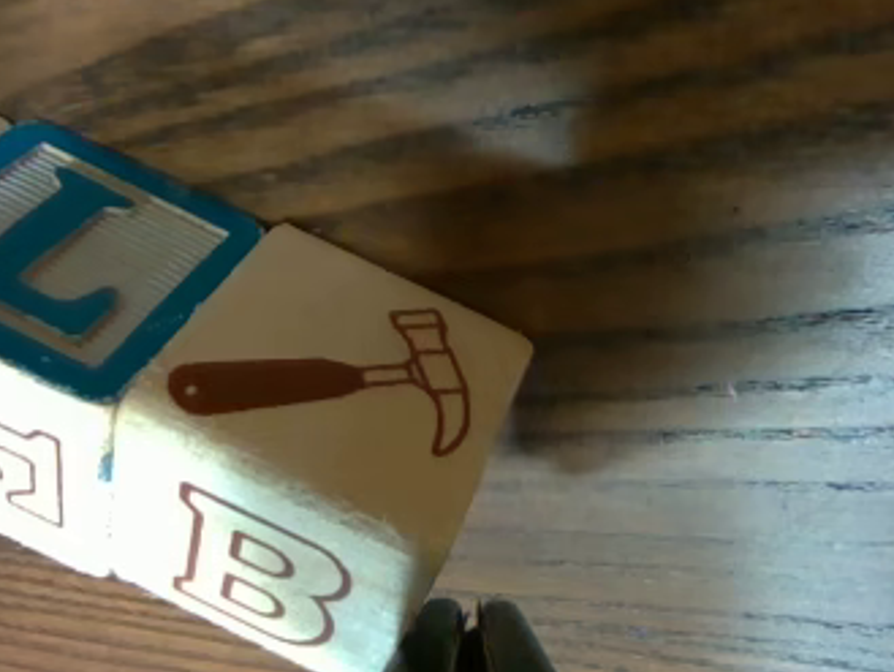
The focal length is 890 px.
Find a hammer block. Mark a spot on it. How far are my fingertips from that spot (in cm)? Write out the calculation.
Where the fingertips would meet: at (463, 646), depth: about 9.5 cm
Hammer block: at (294, 477), depth: about 7.5 cm
Ahead = object depth - fingertip depth = 7.5 - 9.5 = -2.0 cm
Right of the fingertips: about -1.4 cm
Down from the fingertips: about -2.2 cm
Straight-line distance = sqrt(ahead^2 + right^2 + down^2) = sqrt((-2.0)^2 + (-1.4)^2 + (-2.2)^2) = 3.3 cm
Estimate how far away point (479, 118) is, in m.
0.080
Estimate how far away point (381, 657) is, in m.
0.083
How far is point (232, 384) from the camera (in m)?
0.079
